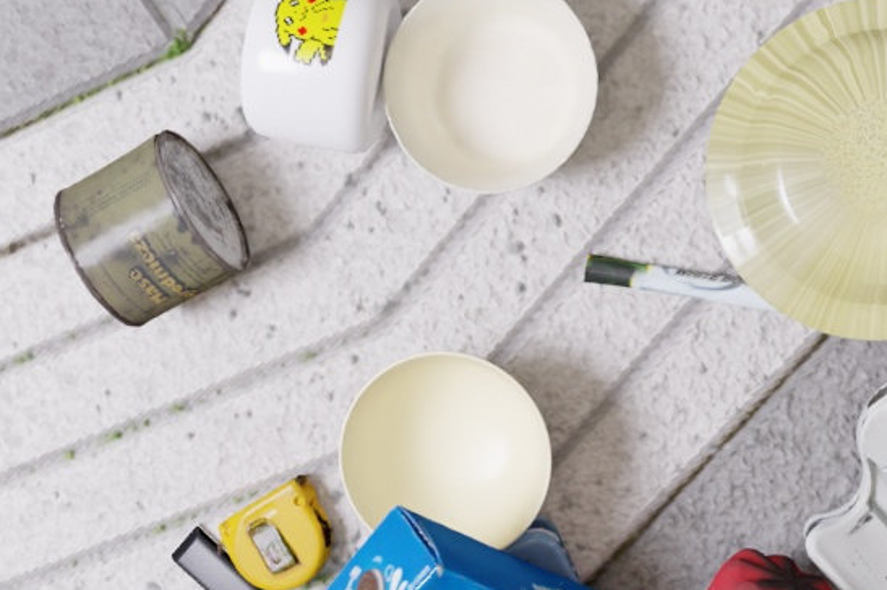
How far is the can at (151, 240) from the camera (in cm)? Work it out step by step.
Edge pixels: (77, 274), (224, 187)
True span ≈ 9.7 cm
Span in the image = √((224 - 77)² + (274 - 187)²) = 171 px
Focal length ≈ 1490 px
Depth = focal length × true span / span in the image = 1490 × 9.7 / 171 = 84.5 cm
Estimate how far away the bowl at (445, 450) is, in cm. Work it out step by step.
Edge pixels: (338, 452), (552, 452)
True span ≈ 12.2 cm
Span in the image = 552 - 338 = 214 px
Depth = focal length × true span / span in the image = 1490 × 12.2 / 214 = 84.9 cm
